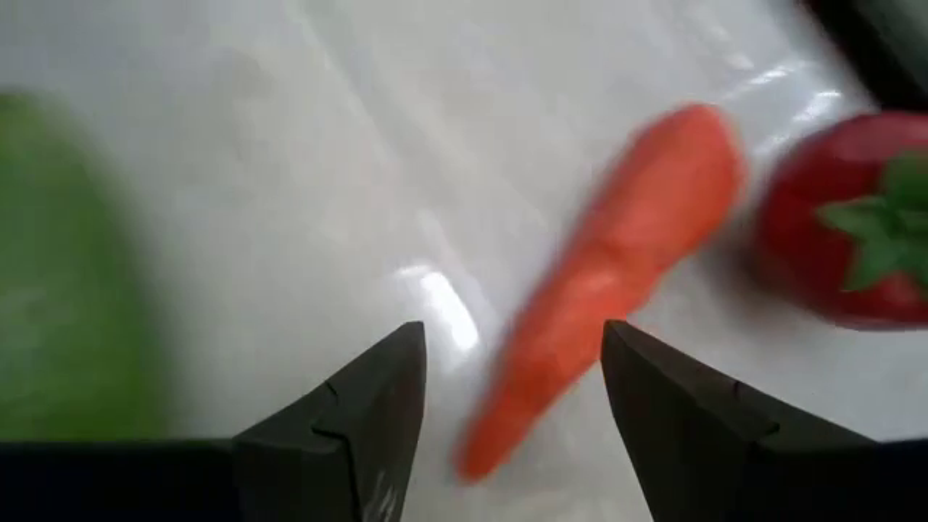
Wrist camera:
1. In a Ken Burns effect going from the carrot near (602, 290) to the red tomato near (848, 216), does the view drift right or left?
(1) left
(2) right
(2)
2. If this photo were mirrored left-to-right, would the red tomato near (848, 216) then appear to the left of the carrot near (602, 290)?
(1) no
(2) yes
(2)
